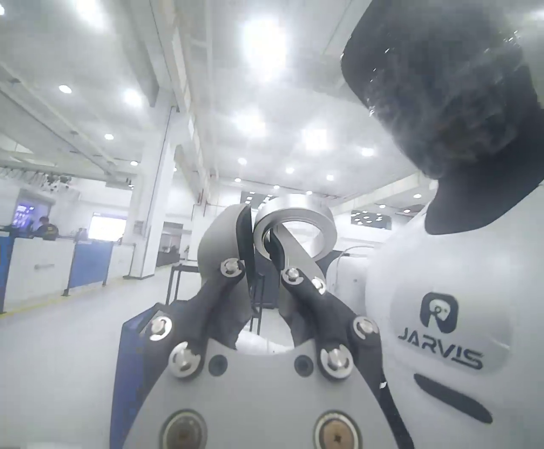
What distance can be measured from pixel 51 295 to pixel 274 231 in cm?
516.7

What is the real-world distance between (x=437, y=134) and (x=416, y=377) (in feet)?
0.79

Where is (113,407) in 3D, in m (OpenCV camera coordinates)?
(-0.834, 1.023, 1.034)

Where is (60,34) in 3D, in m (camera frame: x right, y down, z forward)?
(-3.586, -3.349, 3.058)

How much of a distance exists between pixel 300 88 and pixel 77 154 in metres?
6.92

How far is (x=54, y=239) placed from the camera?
11.362 ft

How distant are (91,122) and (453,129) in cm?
724.3

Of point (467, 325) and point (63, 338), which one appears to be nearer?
point (467, 325)

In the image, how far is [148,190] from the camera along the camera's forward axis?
5325 millimetres

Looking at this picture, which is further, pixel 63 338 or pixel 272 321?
pixel 272 321

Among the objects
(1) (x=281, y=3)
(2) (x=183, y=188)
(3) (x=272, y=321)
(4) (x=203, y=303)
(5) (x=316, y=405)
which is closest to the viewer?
(5) (x=316, y=405)

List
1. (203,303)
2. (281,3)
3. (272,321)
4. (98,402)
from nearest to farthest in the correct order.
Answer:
(203,303) < (98,402) < (281,3) < (272,321)

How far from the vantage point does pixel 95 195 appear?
6602 millimetres

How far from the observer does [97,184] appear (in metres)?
6.68

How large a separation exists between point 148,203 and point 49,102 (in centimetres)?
330.9

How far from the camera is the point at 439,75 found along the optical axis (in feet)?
0.59

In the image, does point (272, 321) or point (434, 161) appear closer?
point (434, 161)

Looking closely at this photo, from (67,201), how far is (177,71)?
5.59 meters

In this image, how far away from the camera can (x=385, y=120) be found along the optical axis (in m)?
0.26

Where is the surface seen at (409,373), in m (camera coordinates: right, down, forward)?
(0.134, 0.137, 0.175)

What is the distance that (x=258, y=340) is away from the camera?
1.750 feet

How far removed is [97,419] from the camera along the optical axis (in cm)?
128.1

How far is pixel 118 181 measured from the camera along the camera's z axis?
6.71m
